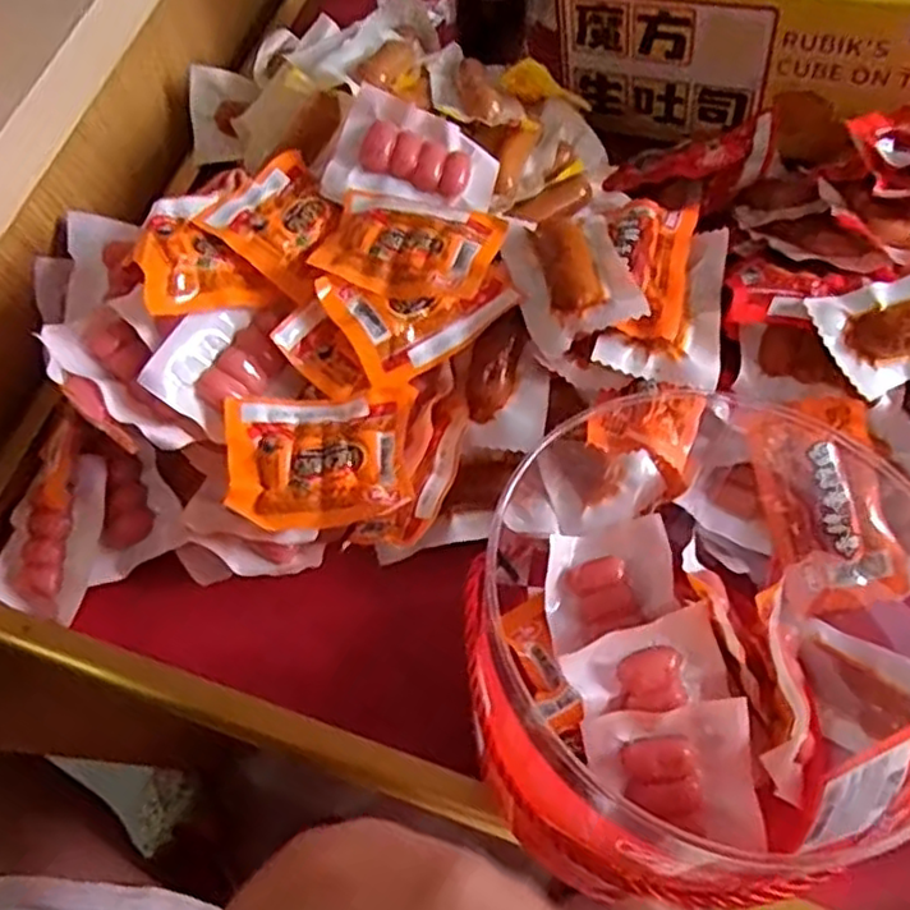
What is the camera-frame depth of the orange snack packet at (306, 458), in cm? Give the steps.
Edge pixels: (226, 481), (410, 480)
True size across the view: about 9.2 cm
Apparent size = sqrt((410 - 226)^2 + (481 - 480)^2) = 184 px
Focal length: about 790 px
Depth = focal length * true size / apparent size = 790 * 9.2 / 184 = 39.5 cm
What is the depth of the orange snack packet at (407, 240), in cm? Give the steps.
Edge pixels: (323, 238), (490, 265)
True size across the view: about 8.9 cm
Apparent size = sqrt((490 - 323)^2 + (265 - 238)^2) = 169 px
Depth = focal length * true size / apparent size = 790 * 8.9 / 169 = 41.6 cm
